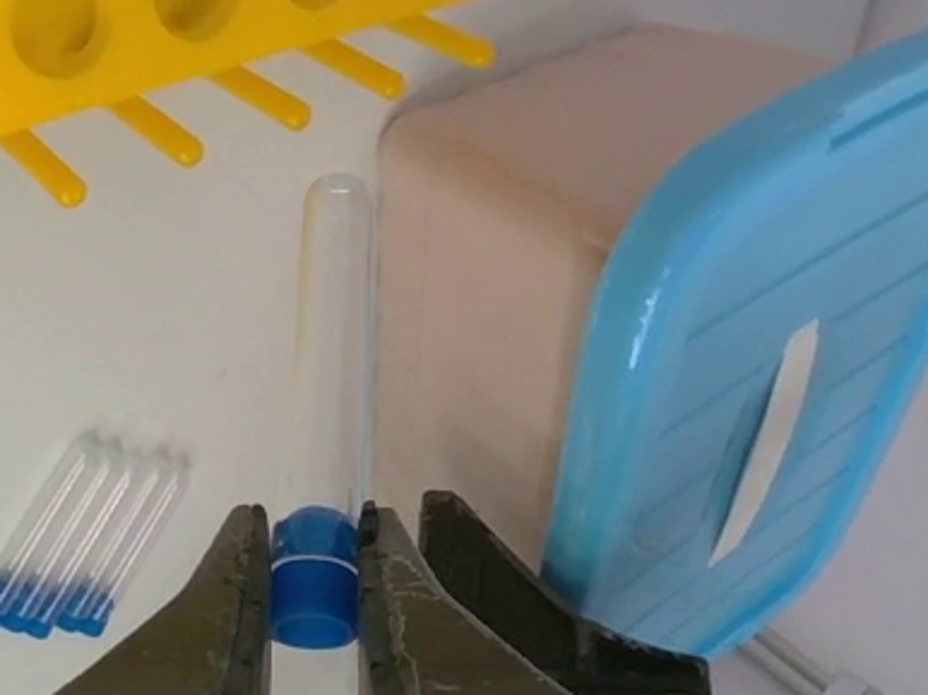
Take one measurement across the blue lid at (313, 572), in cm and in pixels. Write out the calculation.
Actual span ≈ 1.8 cm
Opposite edges: (313, 508), (313, 648)
Span in the image = 648 - 508 = 140 px
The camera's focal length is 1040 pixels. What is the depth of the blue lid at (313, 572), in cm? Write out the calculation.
Distance from the camera = focal length · actual span / span in the image = 1040 · 1.8 / 140 = 13.4 cm
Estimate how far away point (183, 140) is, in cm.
25.2
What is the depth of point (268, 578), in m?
0.117
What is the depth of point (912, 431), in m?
0.735
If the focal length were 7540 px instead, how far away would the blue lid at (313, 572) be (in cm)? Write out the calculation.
Distance from the camera = focal length · actual span / span in the image = 7540 · 1.8 / 140 = 96.9 cm
